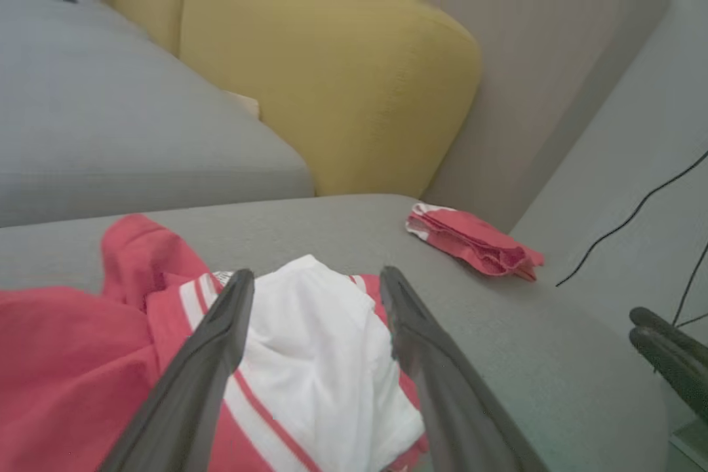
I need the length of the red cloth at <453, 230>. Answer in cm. Around 19.7 cm.
